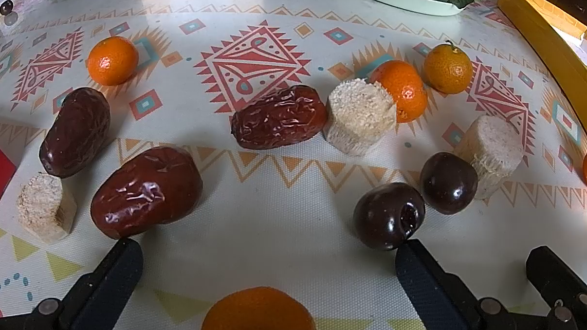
hey, in this photo is the small dark fruit seen at (392, 211) on the left or right side of the dark date seen at (289, 115)?
Right.

Is the width of the dark date seen at (289, 115) smaller than 40 millimeters? True or false?
True.

To bring the small dark fruit seen at (392, 211) over to the dark date seen at (289, 115), does the robot need to move it down or up in the image?
Up.

